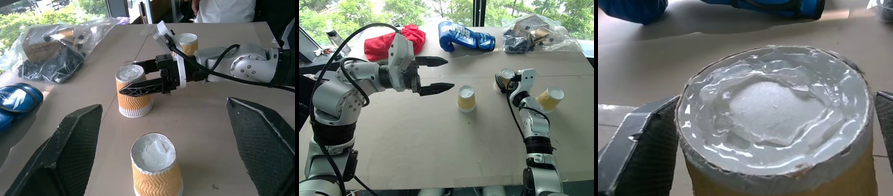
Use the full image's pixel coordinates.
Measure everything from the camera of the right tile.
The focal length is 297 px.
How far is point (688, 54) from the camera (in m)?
0.28
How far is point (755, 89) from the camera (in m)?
0.09
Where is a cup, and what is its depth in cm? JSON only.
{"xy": [776, 146], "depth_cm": 6.9}
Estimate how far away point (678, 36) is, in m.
0.33
